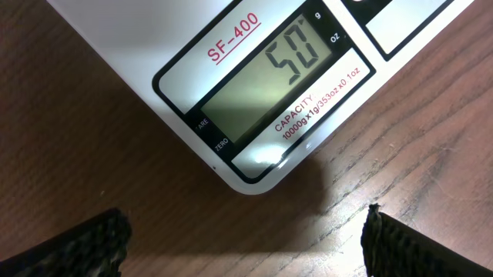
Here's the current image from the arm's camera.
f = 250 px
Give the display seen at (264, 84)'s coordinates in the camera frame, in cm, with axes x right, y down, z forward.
(0.6, -2.1, 9.5)
